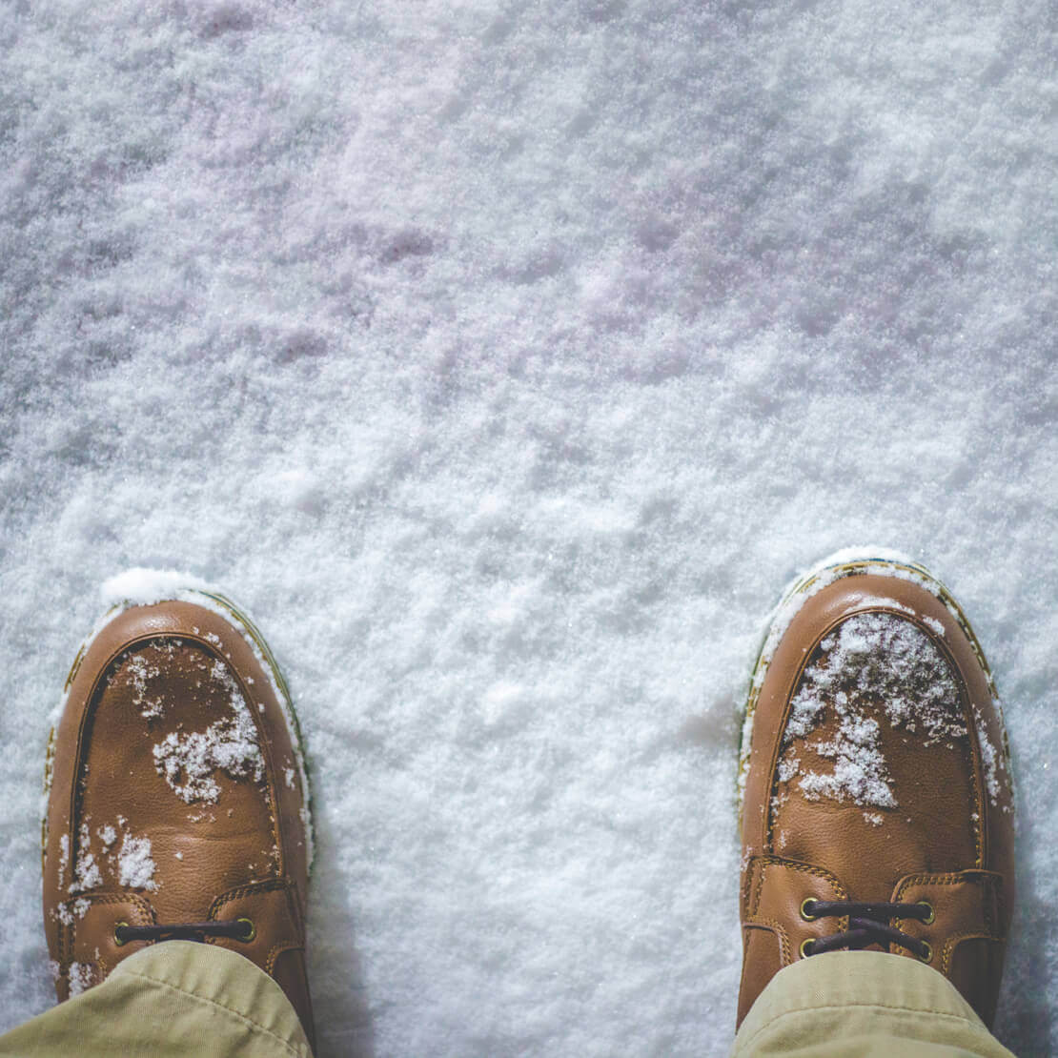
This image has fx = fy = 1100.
Estimate the brown leather shoe located at x=875, y=784's real width, not how big it looks in the image.
1. 0.105m
2. 0.220m
3. 0.050m

1.

Could a parallel gripper set to 0.046m close around the shoe sole located at x=814, y=585?
1. Yes
2. No

2.

please estimate depth for the shoe sole located at x=814, y=585
1. 0.443m
2. 0.256m
3. 0.767m

1.

